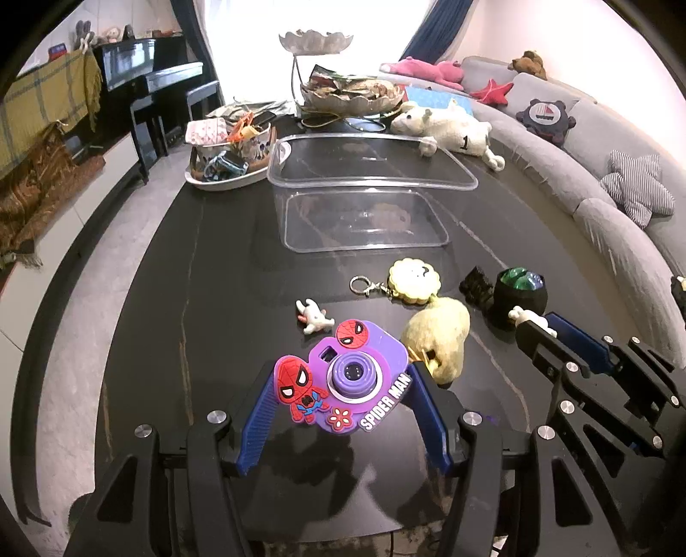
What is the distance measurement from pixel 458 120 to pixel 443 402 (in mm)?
686

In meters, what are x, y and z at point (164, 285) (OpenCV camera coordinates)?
(-0.218, -0.015, 0.269)

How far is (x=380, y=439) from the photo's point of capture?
0.611 feet

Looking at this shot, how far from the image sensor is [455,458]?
61 millimetres

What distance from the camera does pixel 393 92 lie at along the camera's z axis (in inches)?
20.97

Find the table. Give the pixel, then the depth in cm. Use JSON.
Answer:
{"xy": [179, 324], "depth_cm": 23.9}

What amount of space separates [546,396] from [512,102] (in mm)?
2123

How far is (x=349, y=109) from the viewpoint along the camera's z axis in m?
0.521

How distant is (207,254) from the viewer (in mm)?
300

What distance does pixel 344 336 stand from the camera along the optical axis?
0.127 metres

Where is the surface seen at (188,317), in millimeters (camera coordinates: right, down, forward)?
(-163, 21, 245)

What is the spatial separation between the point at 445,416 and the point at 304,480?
147mm

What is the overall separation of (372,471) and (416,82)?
2.361 m

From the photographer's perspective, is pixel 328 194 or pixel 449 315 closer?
pixel 449 315

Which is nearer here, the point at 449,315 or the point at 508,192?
the point at 449,315

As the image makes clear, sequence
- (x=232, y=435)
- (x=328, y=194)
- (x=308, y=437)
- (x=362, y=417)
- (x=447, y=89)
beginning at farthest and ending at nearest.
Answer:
(x=447, y=89)
(x=328, y=194)
(x=308, y=437)
(x=362, y=417)
(x=232, y=435)

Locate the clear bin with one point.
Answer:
(364, 201)

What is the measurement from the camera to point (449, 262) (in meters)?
0.310

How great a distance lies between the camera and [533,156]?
2.577ft
